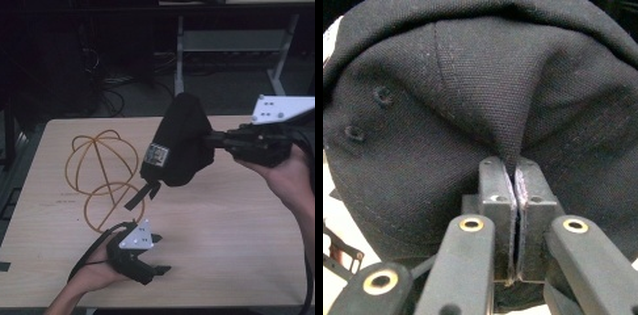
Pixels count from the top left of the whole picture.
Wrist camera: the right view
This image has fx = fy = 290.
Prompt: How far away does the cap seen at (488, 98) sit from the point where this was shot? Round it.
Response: The depth is 9 cm.

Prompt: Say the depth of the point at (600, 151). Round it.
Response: It's 12 cm away.

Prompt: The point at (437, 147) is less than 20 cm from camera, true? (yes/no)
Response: Yes

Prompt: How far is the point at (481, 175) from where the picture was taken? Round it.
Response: 9 cm.

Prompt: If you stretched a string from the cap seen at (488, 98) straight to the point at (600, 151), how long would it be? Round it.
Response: 6 cm or so.

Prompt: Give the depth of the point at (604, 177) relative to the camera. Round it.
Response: That's 13 cm.

